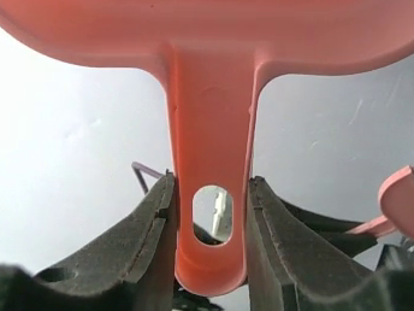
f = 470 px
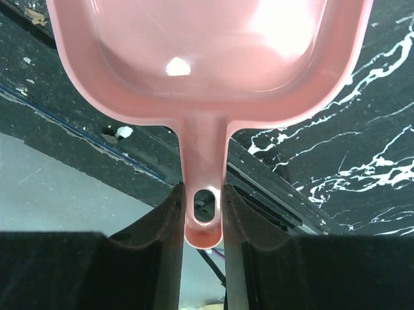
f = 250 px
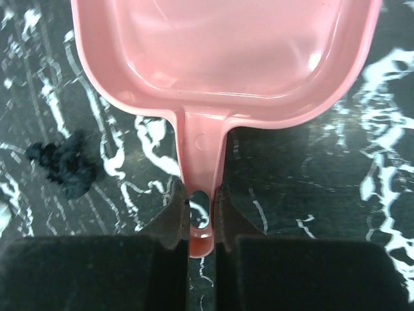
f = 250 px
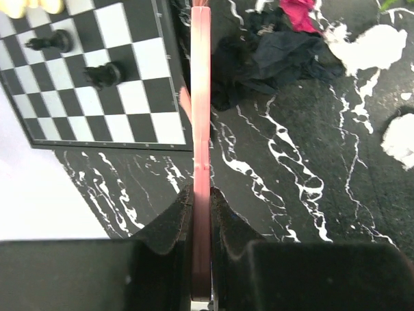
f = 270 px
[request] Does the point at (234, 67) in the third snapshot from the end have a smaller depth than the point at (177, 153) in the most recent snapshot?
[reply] yes
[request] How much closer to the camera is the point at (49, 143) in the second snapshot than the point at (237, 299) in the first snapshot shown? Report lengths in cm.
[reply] 88.1 cm
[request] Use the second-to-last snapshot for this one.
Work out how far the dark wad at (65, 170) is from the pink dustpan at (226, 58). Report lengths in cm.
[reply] 14.2 cm
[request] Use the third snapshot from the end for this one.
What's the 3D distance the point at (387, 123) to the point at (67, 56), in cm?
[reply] 24.0 cm
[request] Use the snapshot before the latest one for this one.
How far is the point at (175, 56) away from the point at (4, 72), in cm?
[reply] 14.0 cm
